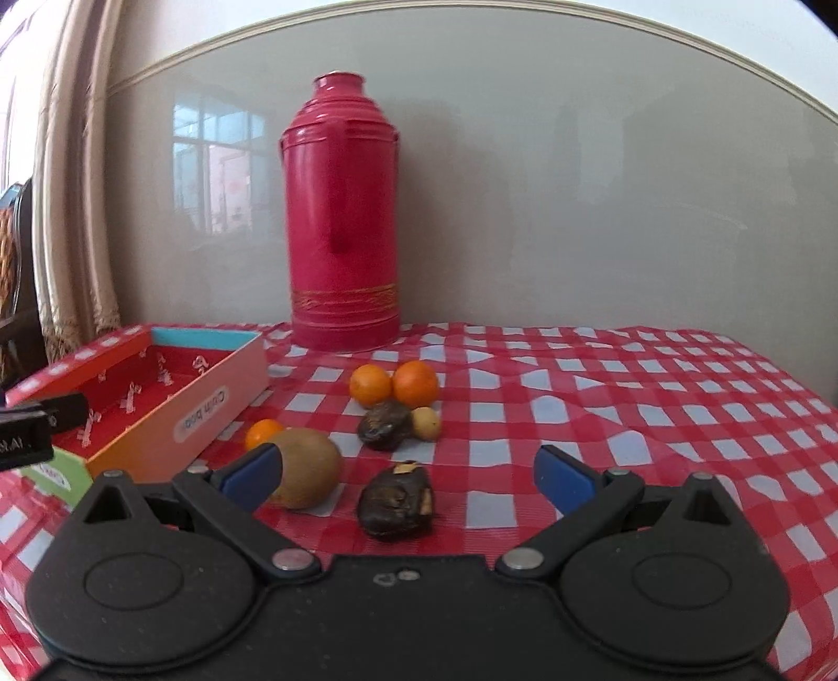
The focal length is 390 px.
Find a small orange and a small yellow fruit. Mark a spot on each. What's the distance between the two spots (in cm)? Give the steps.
Small orange: at (414, 379), depth ≈ 30.3 cm
Small yellow fruit: at (426, 419), depth ≈ 26.6 cm
Difference across the image ≈ 2.7 cm
Depth difference = 30.3 - 26.6 = 3.7 cm
Straight-line distance = √(difference across the image² + depth difference²) = √(2.7² + 3.7²) = 4.6 cm
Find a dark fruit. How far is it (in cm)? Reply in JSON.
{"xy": [397, 502], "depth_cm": 18.2}
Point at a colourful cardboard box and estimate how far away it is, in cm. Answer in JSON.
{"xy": [152, 388], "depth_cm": 34.0}
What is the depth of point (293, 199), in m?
0.40
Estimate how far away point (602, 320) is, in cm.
52.5
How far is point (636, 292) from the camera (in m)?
0.50
